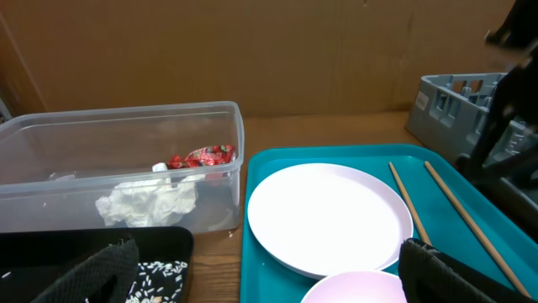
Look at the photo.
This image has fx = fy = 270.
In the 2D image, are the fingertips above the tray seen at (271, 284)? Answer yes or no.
Yes.
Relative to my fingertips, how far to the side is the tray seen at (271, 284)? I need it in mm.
I'd say 3 mm right.
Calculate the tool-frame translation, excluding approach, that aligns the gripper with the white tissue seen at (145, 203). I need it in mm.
The alignment correction needed for the white tissue seen at (145, 203) in the gripper's frame is 127 mm left and 97 mm down.
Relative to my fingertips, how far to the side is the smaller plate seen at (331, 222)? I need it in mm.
I'd say 74 mm right.
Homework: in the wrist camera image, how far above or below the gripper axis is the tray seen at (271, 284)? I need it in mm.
Approximately 159 mm down.
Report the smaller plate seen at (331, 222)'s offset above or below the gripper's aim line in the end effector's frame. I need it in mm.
The TCP, moving up or down in the end effector's frame to center on the smaller plate seen at (331, 222), needs to go 146 mm down.
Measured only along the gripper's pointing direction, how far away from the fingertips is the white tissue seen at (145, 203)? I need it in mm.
The white tissue seen at (145, 203) is 156 mm ahead.
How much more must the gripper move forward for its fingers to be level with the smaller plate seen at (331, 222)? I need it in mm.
Approx. 185 mm.
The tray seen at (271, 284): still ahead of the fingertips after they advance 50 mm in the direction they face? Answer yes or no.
yes
